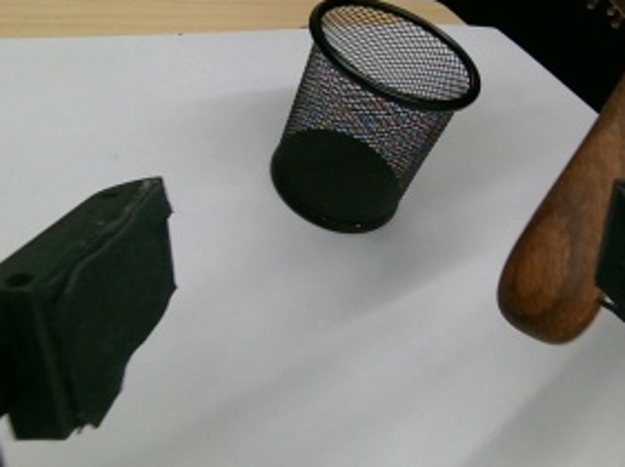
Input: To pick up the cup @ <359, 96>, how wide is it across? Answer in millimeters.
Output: 74
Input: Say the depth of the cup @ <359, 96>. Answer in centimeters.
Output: 21.5
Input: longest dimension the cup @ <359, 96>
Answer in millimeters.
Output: 125
